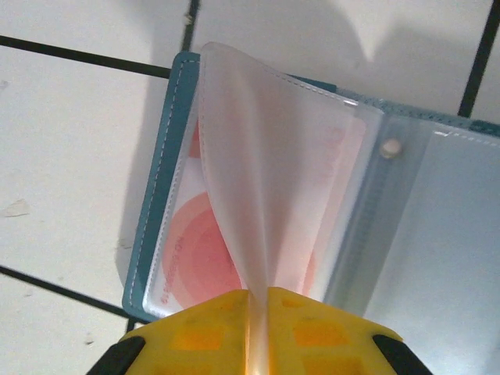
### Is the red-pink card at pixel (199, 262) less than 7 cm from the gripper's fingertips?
Yes

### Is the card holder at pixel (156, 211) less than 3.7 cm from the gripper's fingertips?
No

